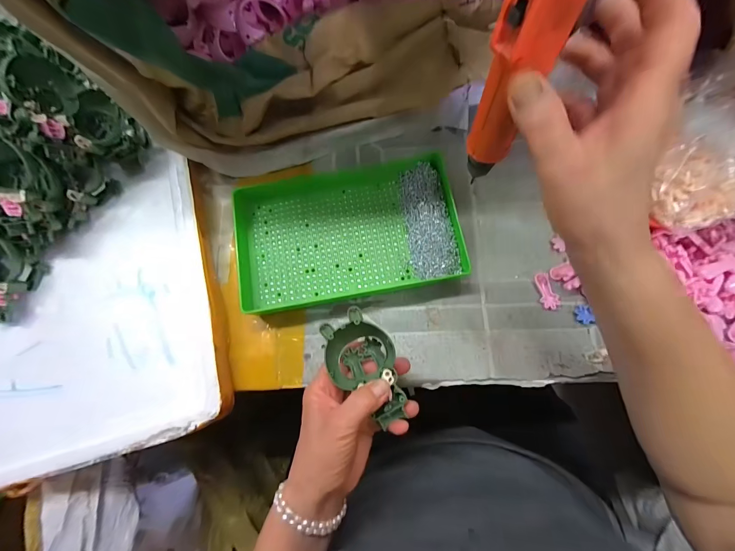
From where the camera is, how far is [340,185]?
15.71 inches

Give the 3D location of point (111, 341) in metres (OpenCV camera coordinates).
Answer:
(-0.280, 0.073, 0.355)

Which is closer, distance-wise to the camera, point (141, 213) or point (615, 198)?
point (615, 198)

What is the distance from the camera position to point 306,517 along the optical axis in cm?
25.6

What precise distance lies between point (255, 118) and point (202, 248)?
17.1cm

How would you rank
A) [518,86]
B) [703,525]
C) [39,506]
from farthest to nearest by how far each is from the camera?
[39,506] → [703,525] → [518,86]

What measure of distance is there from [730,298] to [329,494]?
1.388 ft

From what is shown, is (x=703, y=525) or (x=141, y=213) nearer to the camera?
(x=703, y=525)

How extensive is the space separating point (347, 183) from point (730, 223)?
1.399 feet

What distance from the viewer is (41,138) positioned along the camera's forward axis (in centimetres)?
32.4

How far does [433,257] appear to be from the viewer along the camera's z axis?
1.148ft

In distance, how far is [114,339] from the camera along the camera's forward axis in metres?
0.356

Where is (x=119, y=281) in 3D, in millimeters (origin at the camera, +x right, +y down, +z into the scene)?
(-285, 7, 374)

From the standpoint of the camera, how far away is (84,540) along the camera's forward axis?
1.120 feet

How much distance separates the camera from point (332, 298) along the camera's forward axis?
364mm

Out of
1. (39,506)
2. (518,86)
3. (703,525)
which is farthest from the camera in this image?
(39,506)

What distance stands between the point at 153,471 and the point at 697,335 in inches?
24.25

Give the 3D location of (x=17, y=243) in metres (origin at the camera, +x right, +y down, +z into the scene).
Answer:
(-0.392, -0.035, 0.364)

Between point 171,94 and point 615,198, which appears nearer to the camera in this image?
point 615,198

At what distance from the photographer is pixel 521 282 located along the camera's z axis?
1.183 feet

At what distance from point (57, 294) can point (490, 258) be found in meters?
0.503

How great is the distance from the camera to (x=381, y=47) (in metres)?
0.348

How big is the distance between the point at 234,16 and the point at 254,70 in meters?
0.055
